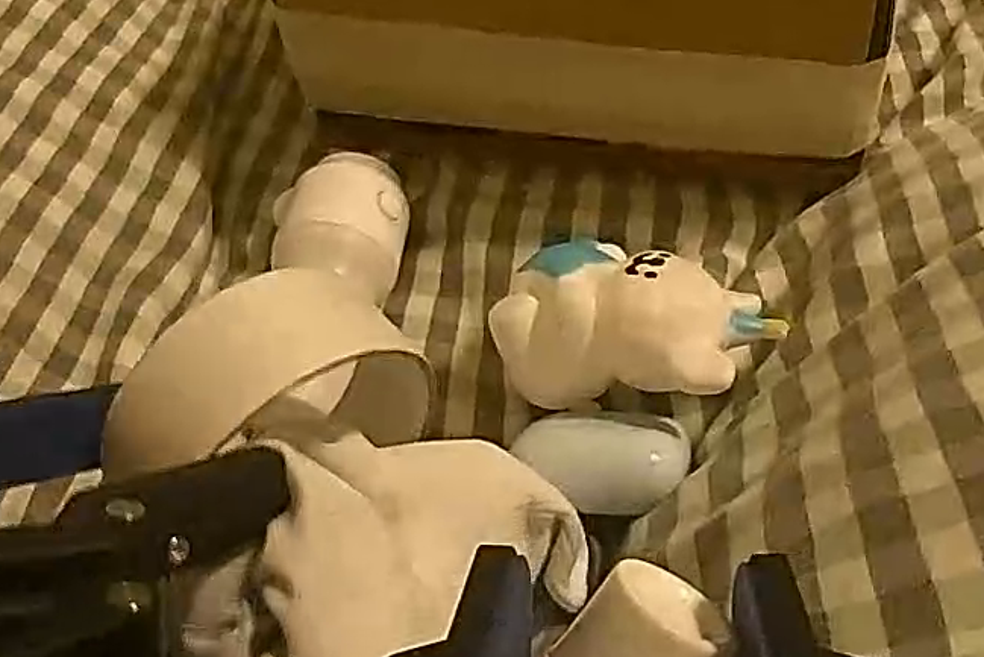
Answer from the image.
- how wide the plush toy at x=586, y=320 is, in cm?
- 3.7 cm
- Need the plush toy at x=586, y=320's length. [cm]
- 7.6 cm
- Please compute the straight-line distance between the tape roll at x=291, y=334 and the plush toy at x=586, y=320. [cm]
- 8.8 cm
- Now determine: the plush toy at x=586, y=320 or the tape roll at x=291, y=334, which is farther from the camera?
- the plush toy
